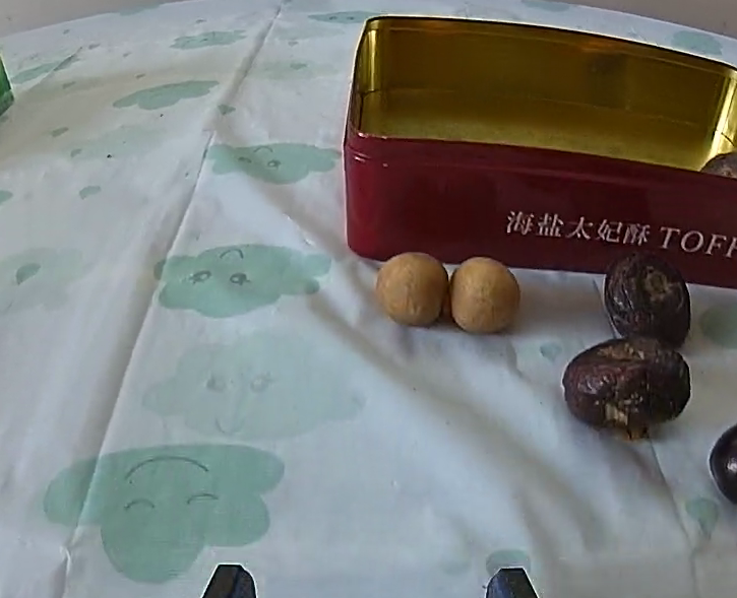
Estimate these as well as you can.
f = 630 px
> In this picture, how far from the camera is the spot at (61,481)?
approximately 163 mm
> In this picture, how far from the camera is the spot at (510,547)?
approximately 148 mm
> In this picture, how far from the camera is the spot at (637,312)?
approximately 197 mm
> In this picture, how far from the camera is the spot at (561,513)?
approximately 156 mm
